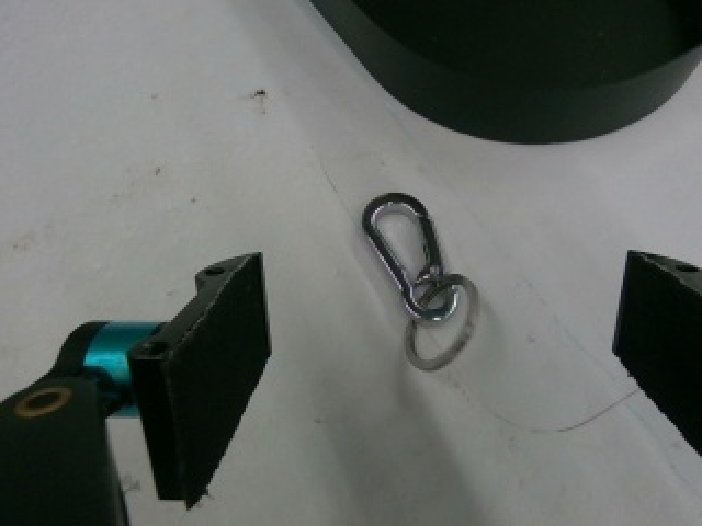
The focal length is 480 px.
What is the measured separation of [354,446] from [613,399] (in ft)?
0.255

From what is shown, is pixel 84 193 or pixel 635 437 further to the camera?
pixel 84 193

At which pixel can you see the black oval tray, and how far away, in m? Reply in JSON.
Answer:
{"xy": [540, 104], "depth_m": 0.150}

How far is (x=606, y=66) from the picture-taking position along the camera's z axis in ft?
0.592

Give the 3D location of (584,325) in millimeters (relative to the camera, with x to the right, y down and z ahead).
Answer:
(74, 20, 144)

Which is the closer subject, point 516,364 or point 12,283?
point 516,364

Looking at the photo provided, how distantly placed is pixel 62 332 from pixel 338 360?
92 mm

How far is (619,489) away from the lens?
126 mm

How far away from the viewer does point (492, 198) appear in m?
0.165

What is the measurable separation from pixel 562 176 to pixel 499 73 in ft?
0.171

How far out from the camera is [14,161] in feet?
0.642

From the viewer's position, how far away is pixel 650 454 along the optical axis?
12.8 centimetres

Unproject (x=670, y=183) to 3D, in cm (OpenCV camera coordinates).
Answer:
(11.3, -2.9, 15.9)

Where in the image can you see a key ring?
(417, 264)

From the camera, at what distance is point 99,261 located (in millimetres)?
174

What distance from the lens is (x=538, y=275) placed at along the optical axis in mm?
152

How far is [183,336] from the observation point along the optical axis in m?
0.070

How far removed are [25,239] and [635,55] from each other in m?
0.242

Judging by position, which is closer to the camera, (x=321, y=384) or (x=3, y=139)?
(x=321, y=384)
